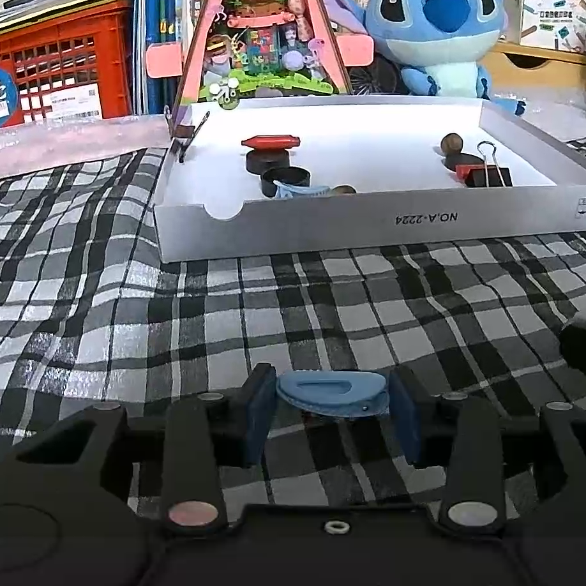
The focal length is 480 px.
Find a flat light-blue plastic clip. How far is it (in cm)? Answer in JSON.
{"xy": [333, 392], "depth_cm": 14.2}
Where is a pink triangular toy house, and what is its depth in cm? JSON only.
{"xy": [266, 6], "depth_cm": 39.9}
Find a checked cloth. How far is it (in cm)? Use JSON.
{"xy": [84, 318], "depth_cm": 20.4}
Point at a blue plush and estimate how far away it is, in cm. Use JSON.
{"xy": [435, 25], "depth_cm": 41.8}
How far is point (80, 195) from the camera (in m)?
0.303
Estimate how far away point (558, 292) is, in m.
0.234
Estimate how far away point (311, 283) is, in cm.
23.6
